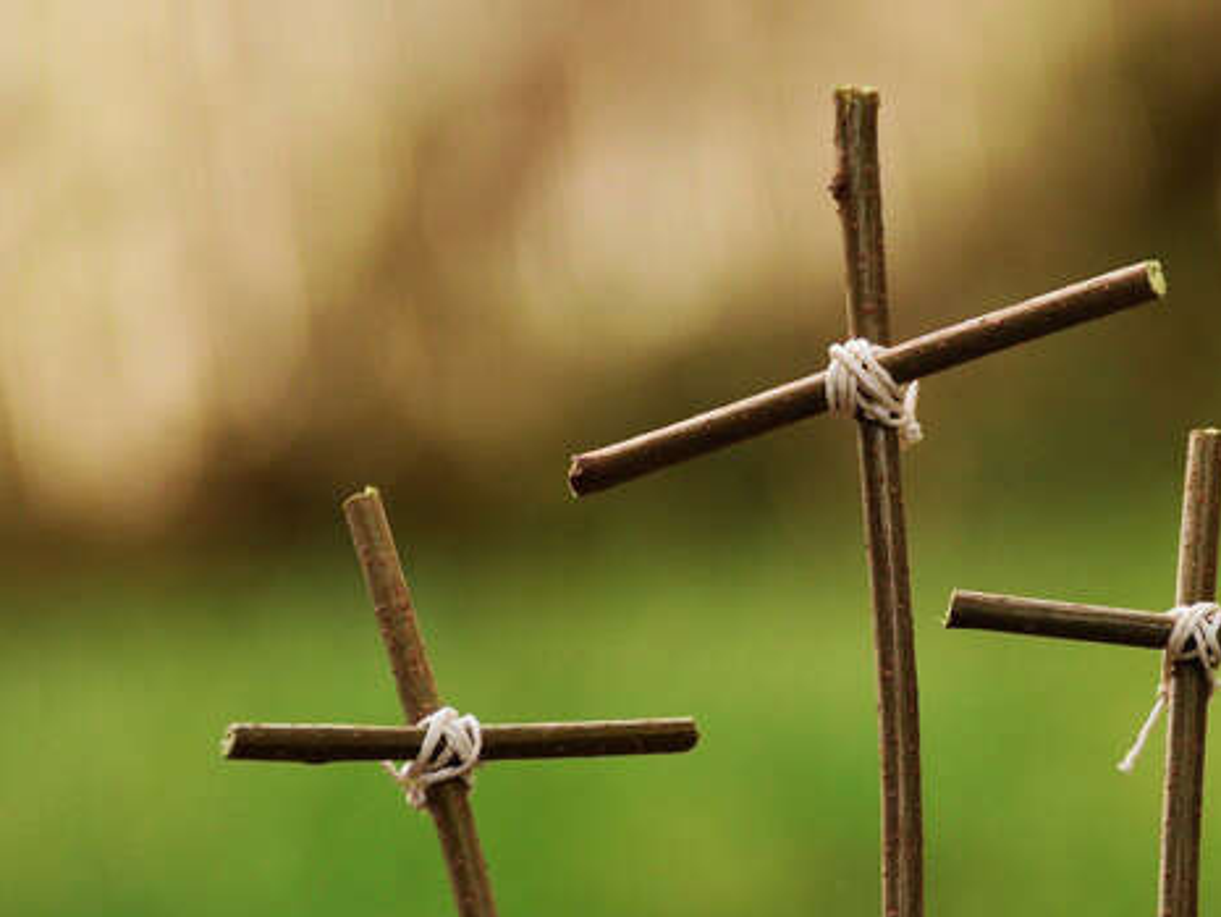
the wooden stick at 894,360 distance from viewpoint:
41.6 cm
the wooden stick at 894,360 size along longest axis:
9.9 cm
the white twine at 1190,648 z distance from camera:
43.2 cm
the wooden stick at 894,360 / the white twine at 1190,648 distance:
7.1 cm
